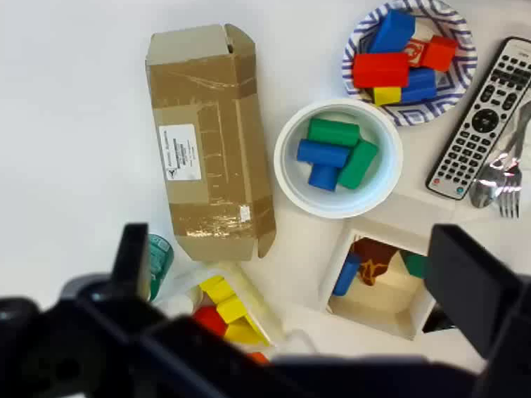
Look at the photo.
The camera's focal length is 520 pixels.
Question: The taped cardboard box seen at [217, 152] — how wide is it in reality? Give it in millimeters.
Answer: 138 millimeters

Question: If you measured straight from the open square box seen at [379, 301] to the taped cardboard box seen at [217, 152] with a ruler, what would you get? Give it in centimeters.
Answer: 32.3 centimeters

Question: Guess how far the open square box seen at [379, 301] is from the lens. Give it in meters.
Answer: 0.736 meters

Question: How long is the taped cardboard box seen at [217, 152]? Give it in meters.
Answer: 0.313 meters

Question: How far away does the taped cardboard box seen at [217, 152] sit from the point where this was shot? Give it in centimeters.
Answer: 65.9 centimeters

